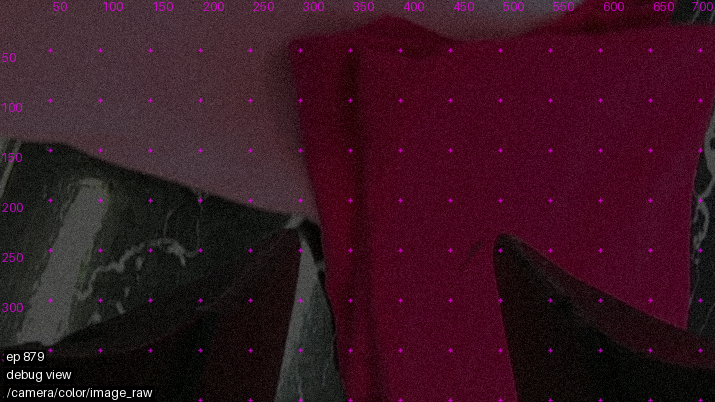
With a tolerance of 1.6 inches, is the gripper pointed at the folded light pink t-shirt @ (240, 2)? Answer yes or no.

No.

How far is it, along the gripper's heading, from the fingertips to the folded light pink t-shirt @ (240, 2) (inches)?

4.0

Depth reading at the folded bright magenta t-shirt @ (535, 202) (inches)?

9.8

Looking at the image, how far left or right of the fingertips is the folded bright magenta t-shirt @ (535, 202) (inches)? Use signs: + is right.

2.5

